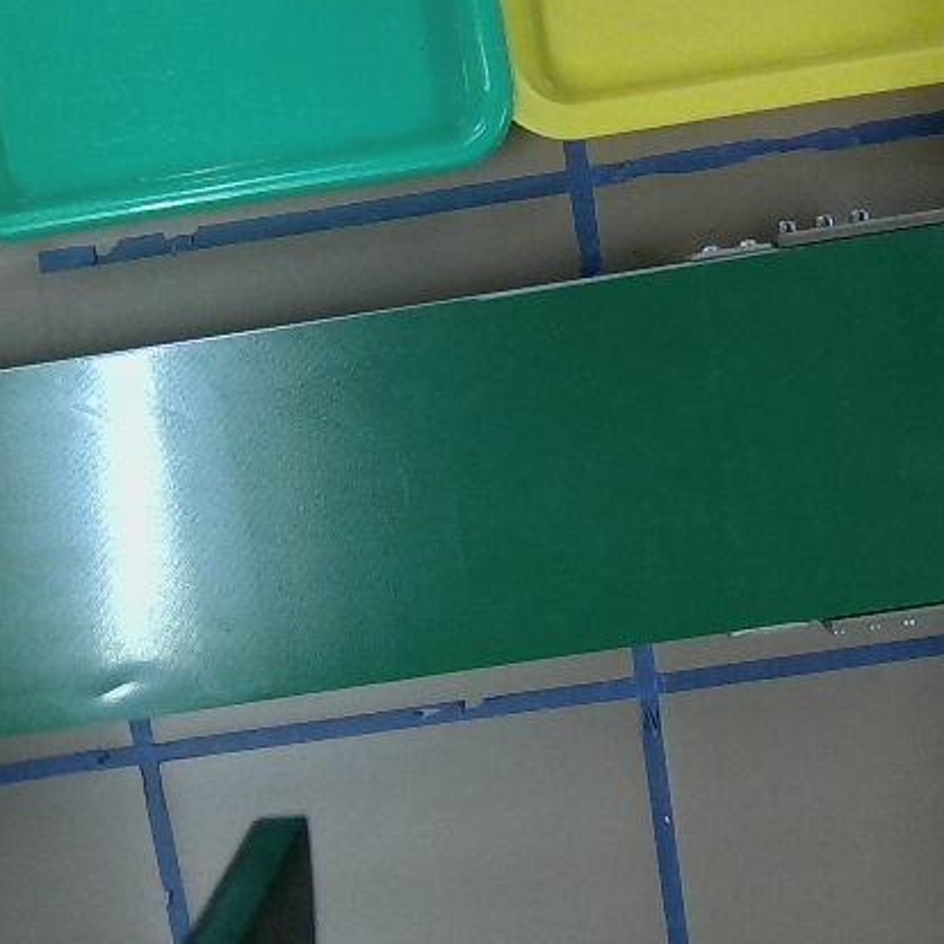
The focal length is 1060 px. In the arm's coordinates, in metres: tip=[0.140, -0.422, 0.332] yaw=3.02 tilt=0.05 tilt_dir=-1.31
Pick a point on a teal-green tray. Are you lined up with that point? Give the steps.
Teal-green tray: pixel (126, 62)
Spot straight below the gripper: (594, 552)
Gap right in the image ≈ -0.201 m
Gap up in the image ≈ 0.214 m
Image right, in the arm's axes = (cos(yaw), sin(yaw)) = (cos(3.02), sin(3.02)) = (-0.993, 0.121)
Image up, in the arm's axes = (-sin(yaw), cos(yaw)) = (-0.121, -0.993)
Move = gap right × image right + gap up × image up = -0.201 × (-0.993, 0.121) + 0.214 × (-0.121, -0.993) = (0.174, -0.237) m
Target = tip + move = (0.140, -0.422) + (0.174, -0.237) = (0.314, -0.659) m
Distance to move = √(0.174² + (-0.237)²) = 0.294 m
Lined up (within 0.02 m)? 0.294 ≥ 0.02, so no
